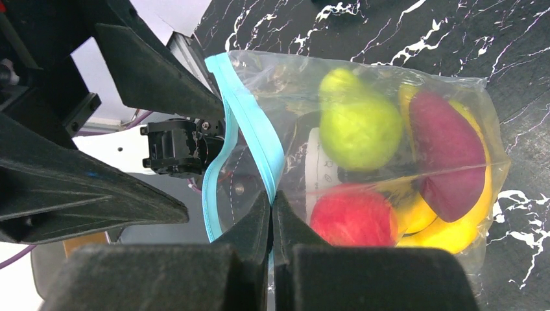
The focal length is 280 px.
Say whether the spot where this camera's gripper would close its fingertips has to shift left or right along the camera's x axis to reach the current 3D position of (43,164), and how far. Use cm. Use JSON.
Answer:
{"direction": "left", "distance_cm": 8.9}

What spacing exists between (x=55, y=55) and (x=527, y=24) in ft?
1.248

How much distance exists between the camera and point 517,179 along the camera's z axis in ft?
0.866

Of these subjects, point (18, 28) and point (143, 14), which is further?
point (143, 14)

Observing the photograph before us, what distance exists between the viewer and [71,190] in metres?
0.127

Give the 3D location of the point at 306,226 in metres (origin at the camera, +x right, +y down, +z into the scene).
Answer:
(0.010, 0.023, 0.095)

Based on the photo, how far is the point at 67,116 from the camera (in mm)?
171

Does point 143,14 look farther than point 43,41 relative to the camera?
Yes

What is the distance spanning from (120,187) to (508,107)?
33.5cm

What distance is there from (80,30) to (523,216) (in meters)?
0.380

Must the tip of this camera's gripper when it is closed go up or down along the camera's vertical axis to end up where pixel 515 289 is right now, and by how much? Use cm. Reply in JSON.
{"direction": "down", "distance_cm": 10.4}

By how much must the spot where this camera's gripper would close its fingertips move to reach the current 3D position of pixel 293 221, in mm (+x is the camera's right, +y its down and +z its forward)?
(8, 3, -50)

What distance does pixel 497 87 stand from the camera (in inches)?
10.85

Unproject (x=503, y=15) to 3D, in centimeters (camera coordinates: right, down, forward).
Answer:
(22.5, -14.2, 27.5)

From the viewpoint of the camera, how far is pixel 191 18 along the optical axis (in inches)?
23.69

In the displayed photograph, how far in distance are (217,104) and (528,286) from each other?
12.58 inches

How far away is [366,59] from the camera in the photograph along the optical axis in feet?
1.178

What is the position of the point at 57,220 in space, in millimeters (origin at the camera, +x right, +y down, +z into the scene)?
(-110, 31, 140)

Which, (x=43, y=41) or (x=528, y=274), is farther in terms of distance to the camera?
(x=528, y=274)

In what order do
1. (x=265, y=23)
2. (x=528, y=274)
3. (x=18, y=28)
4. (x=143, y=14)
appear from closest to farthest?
(x=18, y=28), (x=528, y=274), (x=265, y=23), (x=143, y=14)

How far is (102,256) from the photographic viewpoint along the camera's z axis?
34 millimetres

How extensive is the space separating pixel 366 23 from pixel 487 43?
0.139m

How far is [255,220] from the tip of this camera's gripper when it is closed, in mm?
50

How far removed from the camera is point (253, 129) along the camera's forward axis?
12.6 centimetres

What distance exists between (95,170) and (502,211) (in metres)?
0.337

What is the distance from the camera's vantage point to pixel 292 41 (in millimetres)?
433

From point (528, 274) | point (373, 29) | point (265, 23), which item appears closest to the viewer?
point (528, 274)
